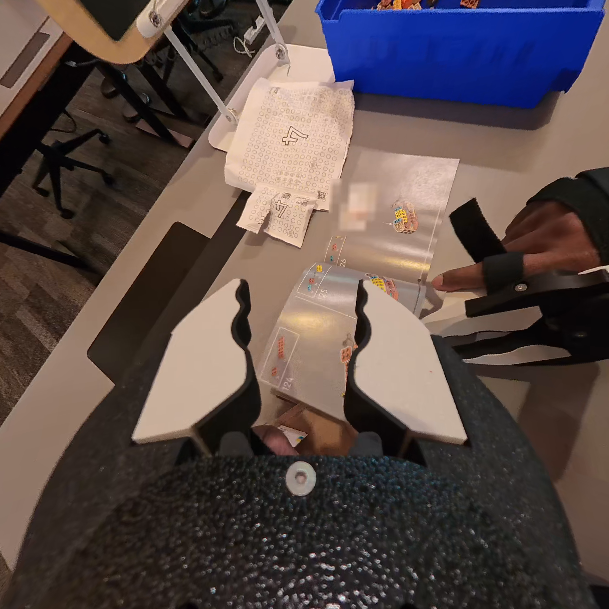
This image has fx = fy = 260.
Looking at this photo, what's the depth of pixel [343, 473]?
50 mm

how far pixel [343, 473] from pixel [196, 20]
2704 mm

Is pixel [339, 314] farther from the camera than pixel [482, 252]? Write 1 for yes and 0 for no.
1

Camera-wise, pixel [26, 291] or pixel [499, 106], which is closer?
pixel [499, 106]

How far away does pixel [188, 193] sit from the point where this was shot?
428 mm

Please tell me the depth of pixel [196, 20] as seen from the camera.
1744 mm

Quick check: how far is pixel [188, 193] from pixel [26, 291]?
2148 mm

